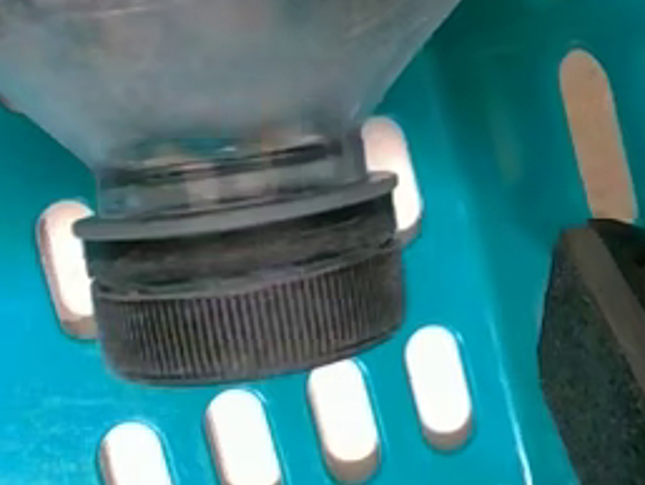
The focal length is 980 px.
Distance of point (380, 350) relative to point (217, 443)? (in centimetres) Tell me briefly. The vector from point (217, 443) to point (380, 350) has a length of 3.2 centimetres.
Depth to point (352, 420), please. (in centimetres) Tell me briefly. The distance from the camera to point (352, 420) is 17.0 centimetres.
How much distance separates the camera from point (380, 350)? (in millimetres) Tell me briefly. Along the camera's viewing axis, point (380, 350) is 170 millimetres out.
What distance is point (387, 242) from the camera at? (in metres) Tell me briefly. The distance from the camera to point (387, 242) is 0.114 metres.
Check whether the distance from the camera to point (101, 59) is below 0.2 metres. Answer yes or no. Yes
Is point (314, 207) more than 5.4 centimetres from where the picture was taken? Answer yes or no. Yes
